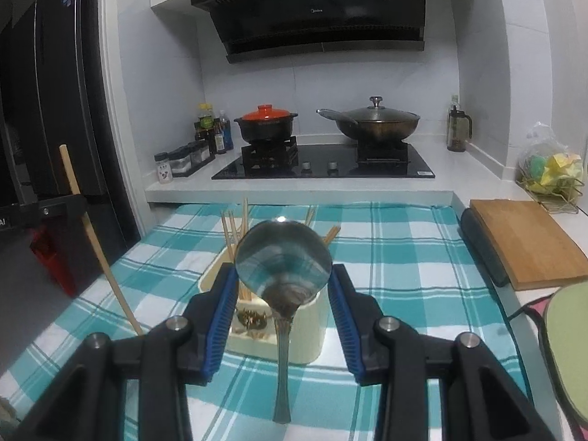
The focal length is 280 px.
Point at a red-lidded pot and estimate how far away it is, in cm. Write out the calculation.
Location: (266, 123)
Edge pixels: (238, 126), (293, 121)
Span in the image = √((293 − 238)² + (126 − 121)²) = 55 px
Physical span ≈ 20.8 cm
Depth = focal length × physical span / span in the image = 280 × 20.8 / 55 = 105.9 cm
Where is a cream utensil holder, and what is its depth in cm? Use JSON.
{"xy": [309, 331], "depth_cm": 32.0}
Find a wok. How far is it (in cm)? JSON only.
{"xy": [370, 120], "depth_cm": 83.7}
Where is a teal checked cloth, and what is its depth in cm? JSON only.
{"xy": [400, 245], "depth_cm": 57.6}
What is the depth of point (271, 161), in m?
1.031
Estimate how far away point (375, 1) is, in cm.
83.1
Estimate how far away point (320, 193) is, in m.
0.784
